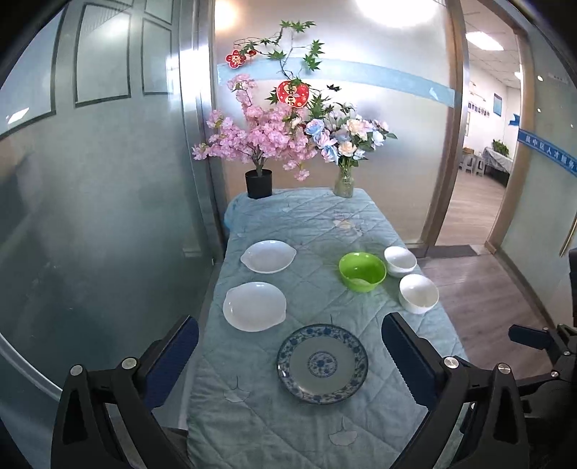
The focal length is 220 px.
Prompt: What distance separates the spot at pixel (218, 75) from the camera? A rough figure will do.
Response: 29 in

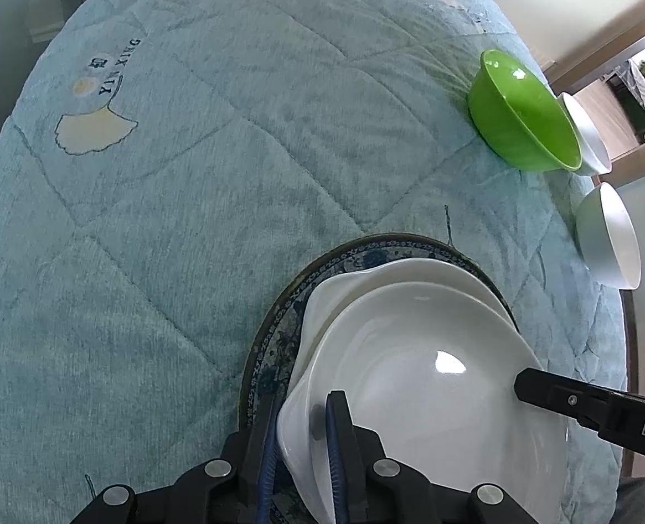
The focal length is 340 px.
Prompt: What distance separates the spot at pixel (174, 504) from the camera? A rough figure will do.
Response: 2 in

